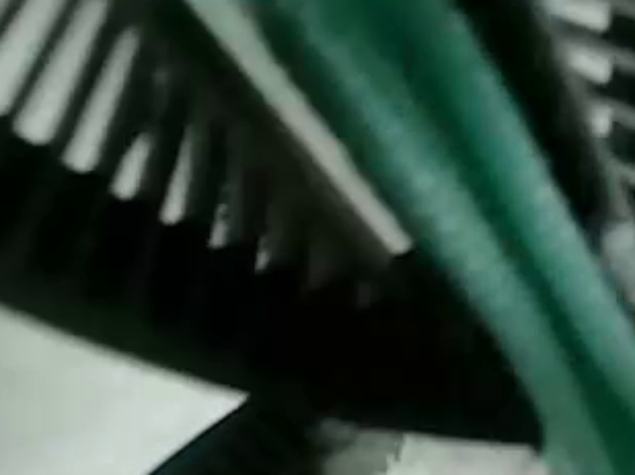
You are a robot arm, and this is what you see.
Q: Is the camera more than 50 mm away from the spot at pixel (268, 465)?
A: Yes.
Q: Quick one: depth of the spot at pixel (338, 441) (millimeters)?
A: Approximately 114 mm.
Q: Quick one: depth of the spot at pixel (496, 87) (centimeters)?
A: Approximately 8.5 cm.
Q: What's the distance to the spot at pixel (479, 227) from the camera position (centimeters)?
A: Approximately 8.9 cm.
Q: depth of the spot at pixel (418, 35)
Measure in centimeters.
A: Approximately 8.6 cm.
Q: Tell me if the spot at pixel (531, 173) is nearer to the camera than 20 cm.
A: Yes.
